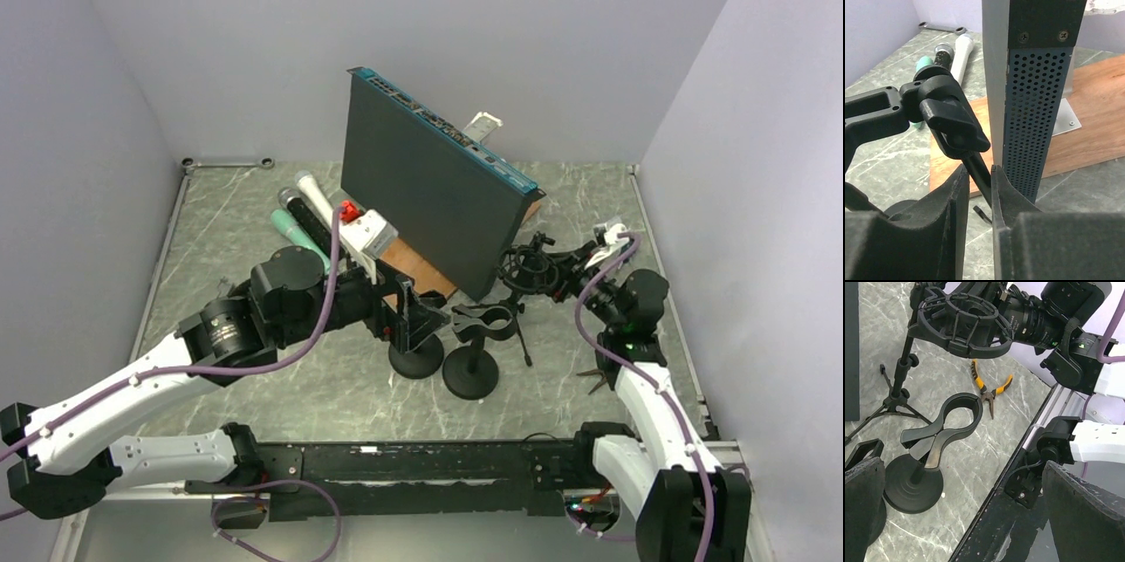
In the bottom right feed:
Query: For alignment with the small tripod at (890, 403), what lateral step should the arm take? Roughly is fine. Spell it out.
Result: Left by fifteen centimetres.
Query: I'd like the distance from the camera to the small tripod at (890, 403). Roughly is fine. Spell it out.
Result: Forty-nine centimetres.
